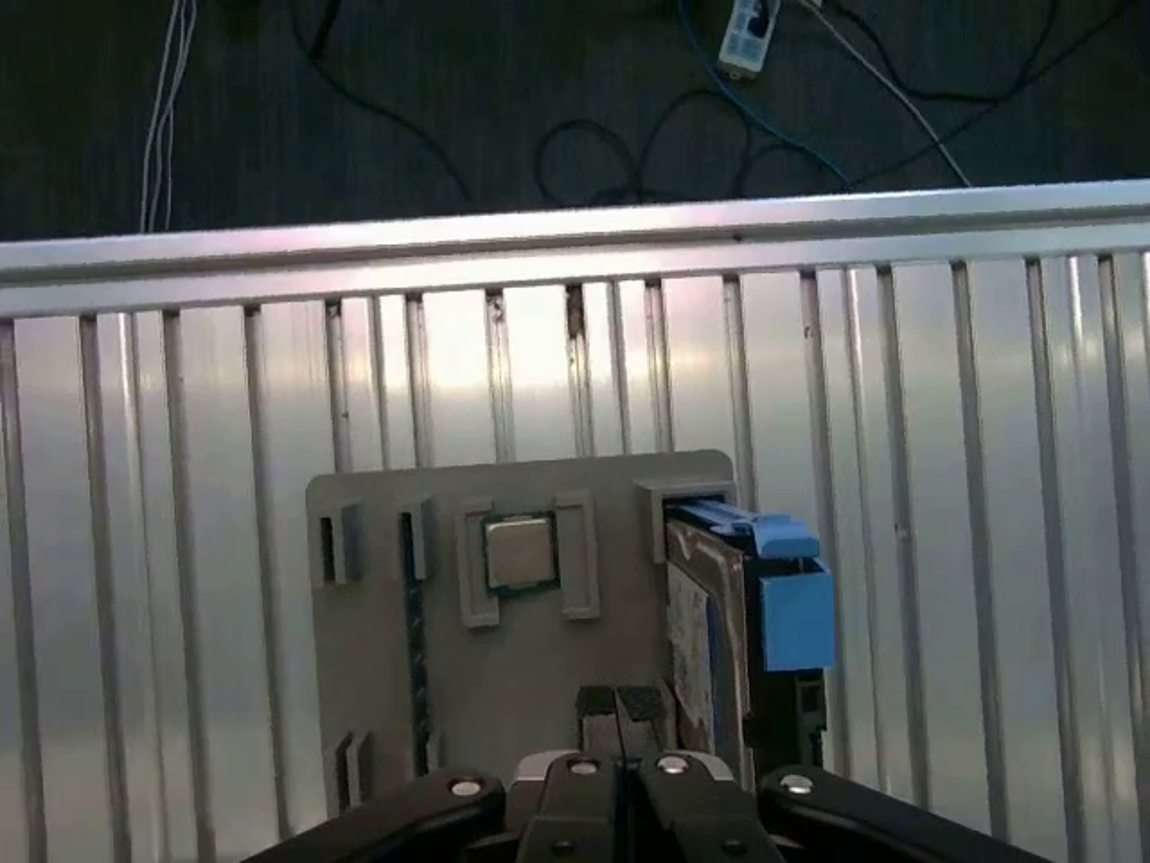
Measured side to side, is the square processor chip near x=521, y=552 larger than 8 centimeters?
no
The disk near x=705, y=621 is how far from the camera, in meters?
0.247 meters
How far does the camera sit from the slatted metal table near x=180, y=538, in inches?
13.7 inches
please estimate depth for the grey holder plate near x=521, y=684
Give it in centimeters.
34.4 centimeters
